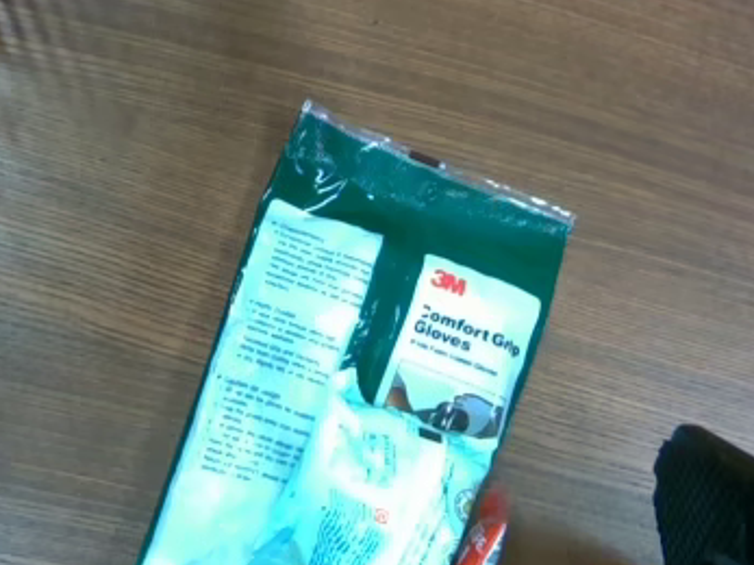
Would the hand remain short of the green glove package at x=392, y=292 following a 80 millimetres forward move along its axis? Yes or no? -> Yes
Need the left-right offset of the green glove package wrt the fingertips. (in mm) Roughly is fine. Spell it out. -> Right forty-three millimetres
